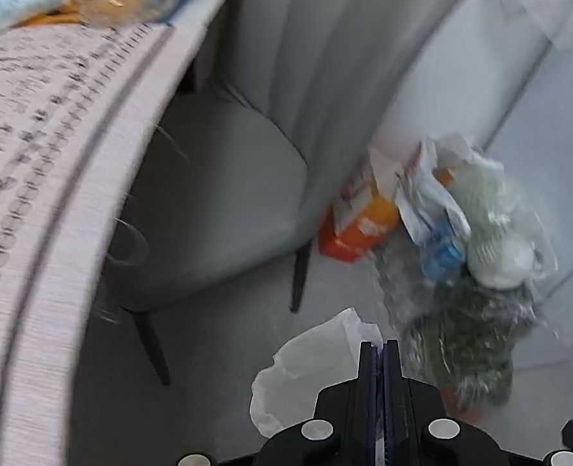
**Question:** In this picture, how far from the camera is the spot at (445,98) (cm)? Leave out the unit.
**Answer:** 93.0

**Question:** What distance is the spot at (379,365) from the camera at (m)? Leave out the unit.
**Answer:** 0.112

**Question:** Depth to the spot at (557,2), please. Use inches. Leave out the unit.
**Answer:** 24.4

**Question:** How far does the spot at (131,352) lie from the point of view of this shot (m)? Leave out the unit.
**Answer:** 0.885

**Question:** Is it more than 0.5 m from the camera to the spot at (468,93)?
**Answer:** yep

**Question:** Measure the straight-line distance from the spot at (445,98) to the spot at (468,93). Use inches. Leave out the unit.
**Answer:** 2.6

